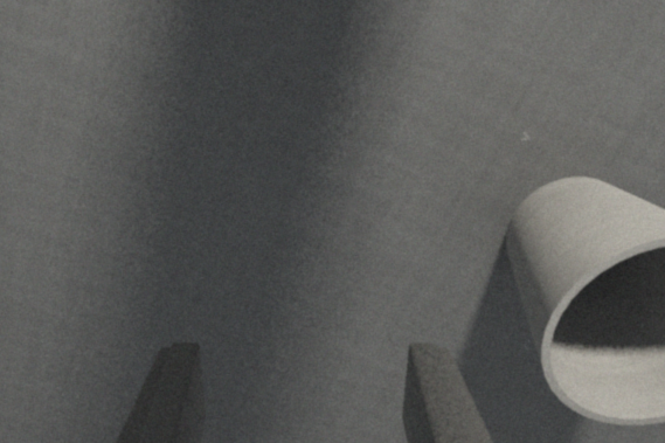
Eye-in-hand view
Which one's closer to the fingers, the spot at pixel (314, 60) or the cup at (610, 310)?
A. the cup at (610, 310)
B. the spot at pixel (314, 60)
B
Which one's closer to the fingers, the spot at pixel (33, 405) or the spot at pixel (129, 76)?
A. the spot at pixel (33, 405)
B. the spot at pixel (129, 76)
B
